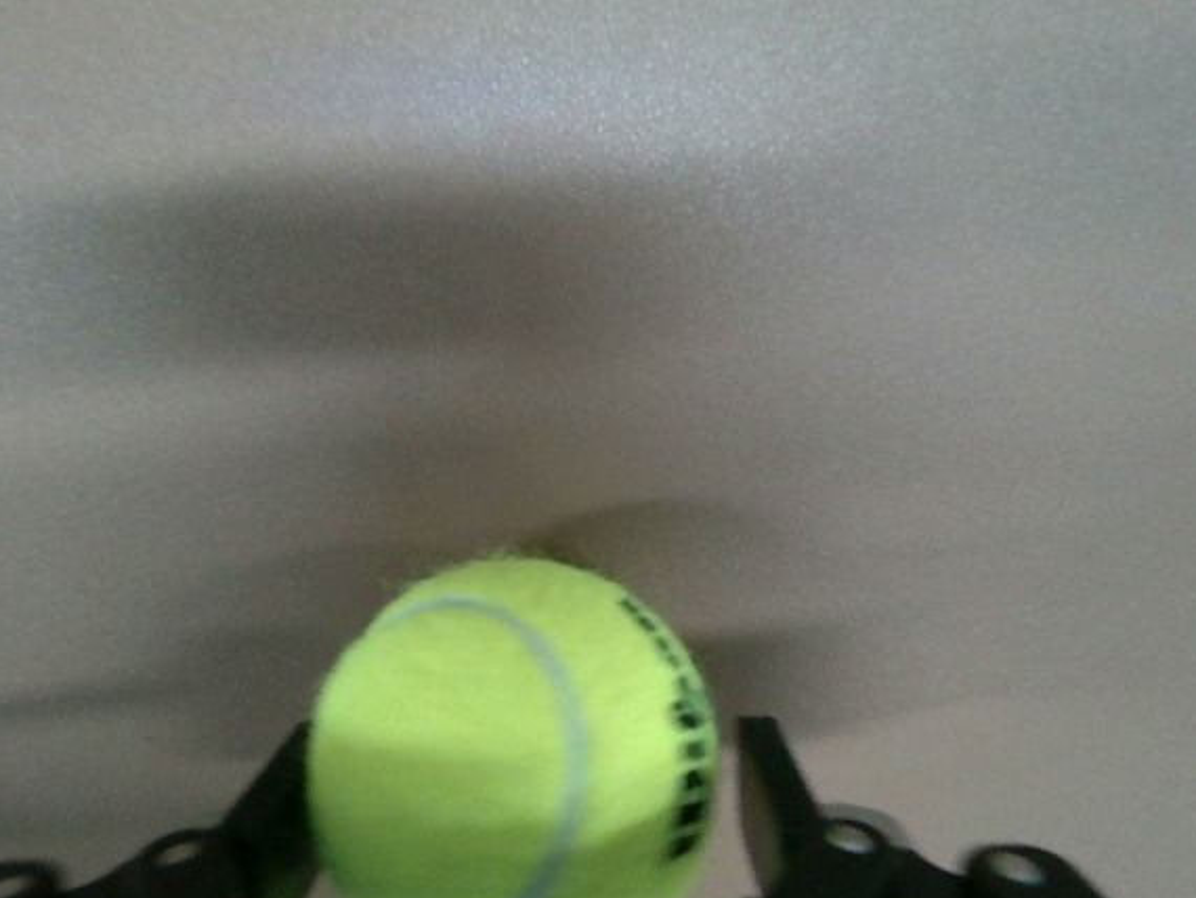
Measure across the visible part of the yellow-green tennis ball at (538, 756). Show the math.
Actual size ≈ 6.4 cm
Edge pixels: (309, 756), (716, 756)
Size in pixels = 716 - 309 = 407 px
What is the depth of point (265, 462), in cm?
15.0
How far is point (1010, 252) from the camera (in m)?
0.144
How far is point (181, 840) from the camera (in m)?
0.111
